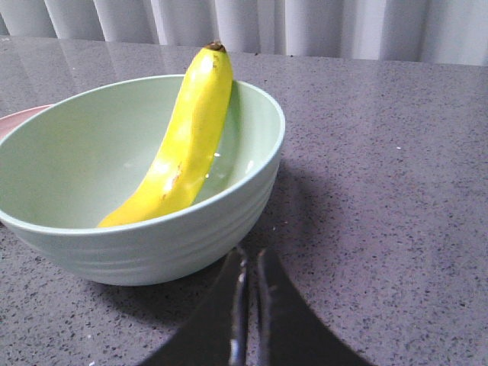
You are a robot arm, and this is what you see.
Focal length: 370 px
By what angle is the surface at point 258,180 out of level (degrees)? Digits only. 82
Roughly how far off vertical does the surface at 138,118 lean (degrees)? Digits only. 21
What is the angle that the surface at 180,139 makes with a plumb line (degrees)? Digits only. 46
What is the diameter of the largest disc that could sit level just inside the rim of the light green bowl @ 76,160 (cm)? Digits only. 19.0
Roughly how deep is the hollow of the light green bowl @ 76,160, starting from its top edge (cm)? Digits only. 8.0
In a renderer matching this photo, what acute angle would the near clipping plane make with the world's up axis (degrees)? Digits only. 37
